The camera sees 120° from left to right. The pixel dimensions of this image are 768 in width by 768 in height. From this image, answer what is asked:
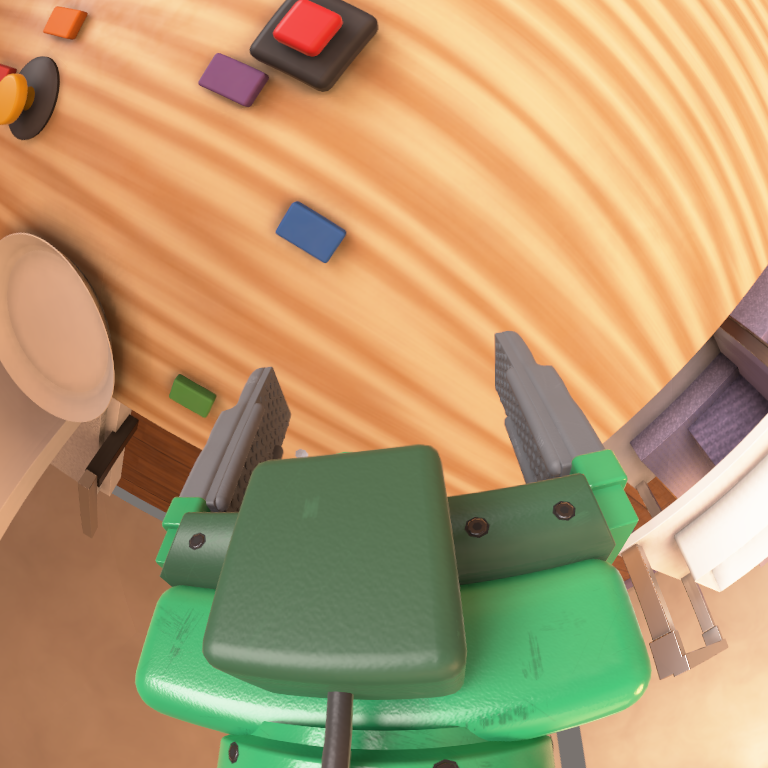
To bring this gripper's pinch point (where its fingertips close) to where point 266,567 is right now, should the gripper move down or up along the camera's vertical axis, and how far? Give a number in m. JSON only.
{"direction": "down", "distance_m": 0.027}

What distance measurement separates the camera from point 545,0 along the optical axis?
0.527 ft

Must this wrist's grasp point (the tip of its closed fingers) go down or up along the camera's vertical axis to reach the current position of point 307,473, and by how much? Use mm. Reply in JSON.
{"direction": "down", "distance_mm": 17}

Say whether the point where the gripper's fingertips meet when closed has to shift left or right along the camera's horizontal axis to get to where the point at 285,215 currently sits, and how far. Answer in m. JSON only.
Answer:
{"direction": "left", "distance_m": 0.080}

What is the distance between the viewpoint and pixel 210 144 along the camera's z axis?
0.240 meters

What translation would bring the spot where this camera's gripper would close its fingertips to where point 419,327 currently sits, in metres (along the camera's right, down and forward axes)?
(0.033, -0.050, 0.183)

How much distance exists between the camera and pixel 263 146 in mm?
245

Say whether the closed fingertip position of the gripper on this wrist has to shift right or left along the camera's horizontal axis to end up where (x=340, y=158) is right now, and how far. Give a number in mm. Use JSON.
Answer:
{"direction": "left", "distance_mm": 36}

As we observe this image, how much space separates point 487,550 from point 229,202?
320 mm

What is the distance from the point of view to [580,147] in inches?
9.38

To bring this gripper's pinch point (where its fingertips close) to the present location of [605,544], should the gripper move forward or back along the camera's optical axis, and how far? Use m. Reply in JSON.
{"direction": "back", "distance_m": 0.104}

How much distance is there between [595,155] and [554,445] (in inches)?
11.75

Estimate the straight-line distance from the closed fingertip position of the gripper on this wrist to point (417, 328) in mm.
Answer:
193

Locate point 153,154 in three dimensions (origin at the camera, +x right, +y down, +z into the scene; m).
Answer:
(-0.206, -0.206, 0.238)

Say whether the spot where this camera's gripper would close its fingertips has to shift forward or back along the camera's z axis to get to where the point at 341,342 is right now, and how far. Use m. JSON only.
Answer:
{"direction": "forward", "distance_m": 0.192}

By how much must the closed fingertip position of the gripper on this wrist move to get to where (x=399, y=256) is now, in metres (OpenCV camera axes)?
(0.013, -0.106, 0.145)

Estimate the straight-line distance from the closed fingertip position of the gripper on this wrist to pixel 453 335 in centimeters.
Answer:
20.4

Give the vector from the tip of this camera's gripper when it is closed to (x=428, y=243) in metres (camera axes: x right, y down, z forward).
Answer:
(0.037, -0.116, 0.138)

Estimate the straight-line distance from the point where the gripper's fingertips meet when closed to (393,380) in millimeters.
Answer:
217

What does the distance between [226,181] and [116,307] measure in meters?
0.192
